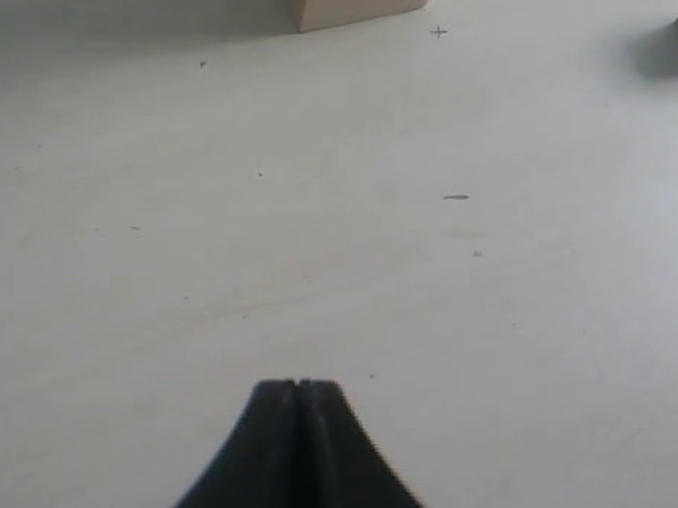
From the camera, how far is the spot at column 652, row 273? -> It's roughly 0.385 m from the lens.
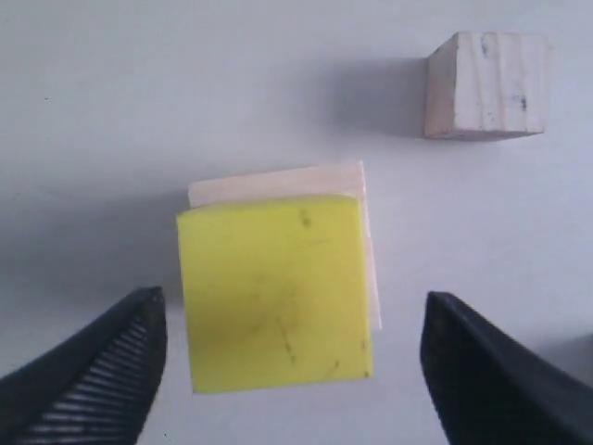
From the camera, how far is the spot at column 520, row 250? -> It's roughly 0.295 m from the lens.
